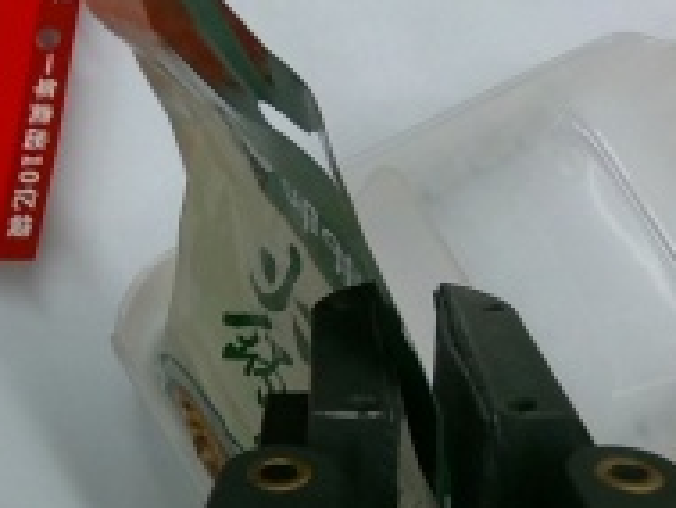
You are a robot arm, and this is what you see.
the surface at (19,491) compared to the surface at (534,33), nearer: the surface at (19,491)
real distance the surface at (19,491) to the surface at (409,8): 231 millimetres
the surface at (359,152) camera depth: 295 millimetres
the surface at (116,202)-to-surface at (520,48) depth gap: 72 millimetres
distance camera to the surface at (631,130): 316 millimetres
